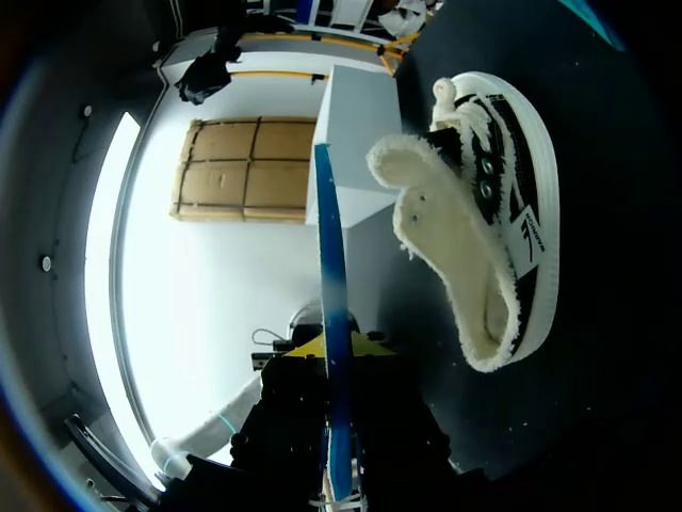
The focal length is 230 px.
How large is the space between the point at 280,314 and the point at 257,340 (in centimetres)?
26.6

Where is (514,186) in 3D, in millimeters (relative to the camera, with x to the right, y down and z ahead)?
(103, -40, 102)

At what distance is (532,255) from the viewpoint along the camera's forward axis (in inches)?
3.90

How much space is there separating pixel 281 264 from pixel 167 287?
92.7 cm

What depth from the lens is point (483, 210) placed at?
3.72 inches

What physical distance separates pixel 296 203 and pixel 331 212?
1.42 meters

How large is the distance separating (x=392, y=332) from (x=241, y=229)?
1.38 meters

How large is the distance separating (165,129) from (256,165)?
118.1cm

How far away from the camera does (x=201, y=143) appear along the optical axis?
52.91 inches

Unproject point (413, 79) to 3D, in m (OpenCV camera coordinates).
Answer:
(0.133, -0.319, 0.309)

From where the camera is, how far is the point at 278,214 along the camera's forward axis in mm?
1416

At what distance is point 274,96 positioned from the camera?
1.51 metres

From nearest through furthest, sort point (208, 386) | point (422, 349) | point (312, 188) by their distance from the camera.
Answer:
point (422, 349) < point (312, 188) < point (208, 386)

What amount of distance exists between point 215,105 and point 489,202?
7.272 feet

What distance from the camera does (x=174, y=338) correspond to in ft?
4.15

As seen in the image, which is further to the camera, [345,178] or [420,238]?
[345,178]

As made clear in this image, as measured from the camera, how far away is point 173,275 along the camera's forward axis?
4.350 feet

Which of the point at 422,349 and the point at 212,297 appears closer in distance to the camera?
the point at 422,349

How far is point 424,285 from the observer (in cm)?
29.8

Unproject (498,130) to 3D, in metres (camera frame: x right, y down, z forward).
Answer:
(0.104, -0.082, 0.107)

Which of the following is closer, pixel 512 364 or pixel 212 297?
pixel 512 364

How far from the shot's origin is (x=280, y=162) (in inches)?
56.41

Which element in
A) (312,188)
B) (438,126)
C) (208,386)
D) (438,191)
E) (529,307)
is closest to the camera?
(529,307)
